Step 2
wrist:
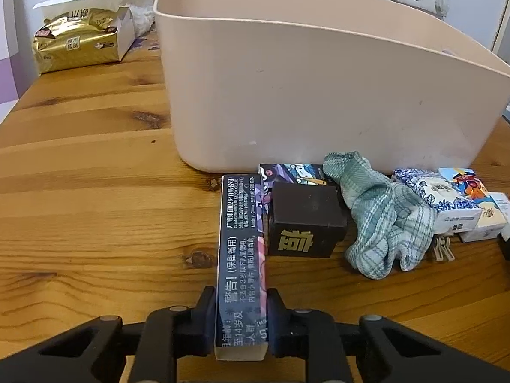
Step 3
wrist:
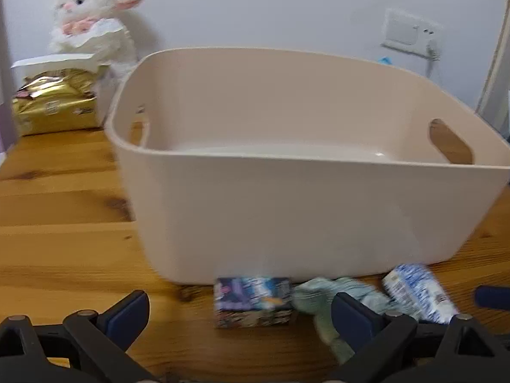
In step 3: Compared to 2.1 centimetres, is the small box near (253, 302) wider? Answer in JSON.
{"result": true}
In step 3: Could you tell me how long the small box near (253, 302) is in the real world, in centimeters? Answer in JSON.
{"result_cm": 4.9}
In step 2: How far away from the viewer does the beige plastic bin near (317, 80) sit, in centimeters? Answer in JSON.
{"result_cm": 16.4}
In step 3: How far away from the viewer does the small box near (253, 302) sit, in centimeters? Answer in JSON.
{"result_cm": 19.3}
